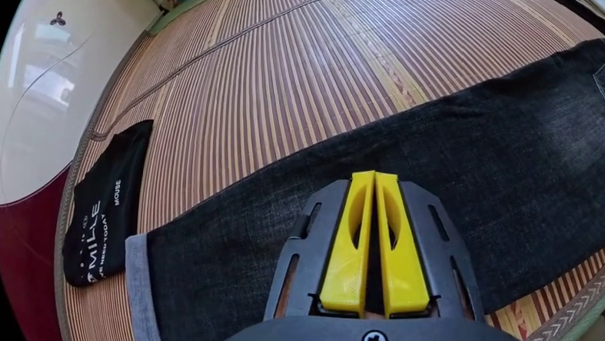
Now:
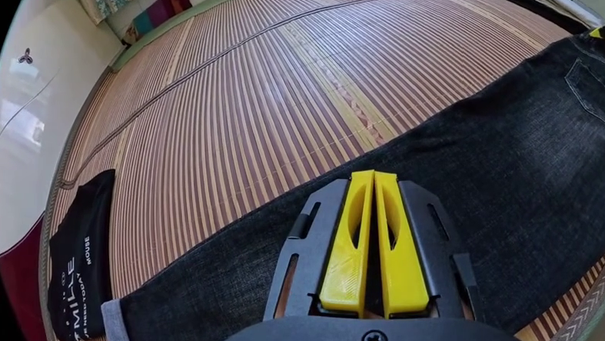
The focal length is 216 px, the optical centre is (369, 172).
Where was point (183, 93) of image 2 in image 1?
[226, 54]
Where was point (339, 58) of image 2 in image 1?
[380, 31]
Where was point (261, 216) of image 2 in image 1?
[299, 158]
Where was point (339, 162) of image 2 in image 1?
[374, 118]
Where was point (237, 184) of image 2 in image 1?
[279, 131]
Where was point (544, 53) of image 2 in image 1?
[575, 49]
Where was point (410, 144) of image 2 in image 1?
[442, 108]
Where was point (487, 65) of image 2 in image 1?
[519, 53]
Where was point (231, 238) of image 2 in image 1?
[269, 176]
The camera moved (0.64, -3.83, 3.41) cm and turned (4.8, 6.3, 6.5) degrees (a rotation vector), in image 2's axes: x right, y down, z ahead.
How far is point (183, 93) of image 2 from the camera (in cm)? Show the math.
Same point in image 1: (226, 54)
Lens distortion: too large to triangulate
Estimated depth: about 46.0 cm
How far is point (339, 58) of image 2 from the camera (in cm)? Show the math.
Same point in image 1: (380, 31)
Lens distortion: too large to triangulate
Estimated depth: about 43.5 cm
